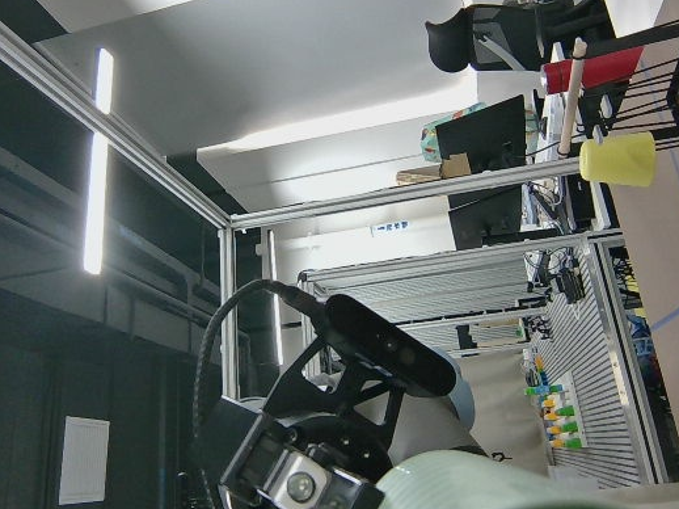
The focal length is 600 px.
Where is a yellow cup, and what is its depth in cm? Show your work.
Position in the image: (623, 160)
Edges: (618, 135), (618, 183)
Size in the image = 183 - 135 = 48 px
Actual size ≈ 6.4 cm
Depth = focal length · actual size / size in the image = 600 · 6.4 / 48 = 80.0 cm
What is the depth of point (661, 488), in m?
1.58
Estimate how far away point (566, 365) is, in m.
2.62
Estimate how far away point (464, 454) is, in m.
0.18
